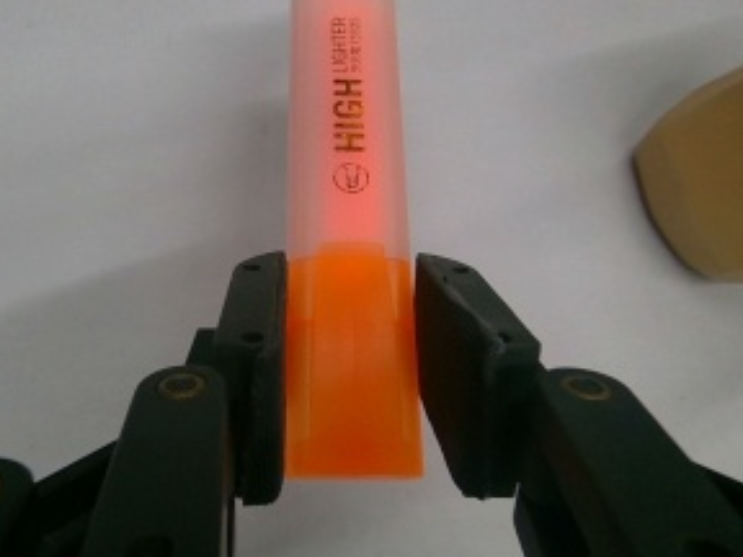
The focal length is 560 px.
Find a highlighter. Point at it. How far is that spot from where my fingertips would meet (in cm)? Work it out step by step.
Where the fingertips would meet: at (362, 306), depth ≈ 11.2 cm
Highlighter: at (352, 220), depth ≈ 9.8 cm
Ahead = object depth - fingertip depth = 9.8 - 11.2 = -1.4 cm
Right of the fingertips ≈ -0.3 cm
Down from the fingertips ≈ -1.5 cm
Straight-line distance = √(ahead² + right² + down²) = √((-1.4)² + (-0.3)² + (-1.5)²) = 2.1 cm
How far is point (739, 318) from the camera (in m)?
0.194
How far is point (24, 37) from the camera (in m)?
0.150
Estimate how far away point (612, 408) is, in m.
0.069
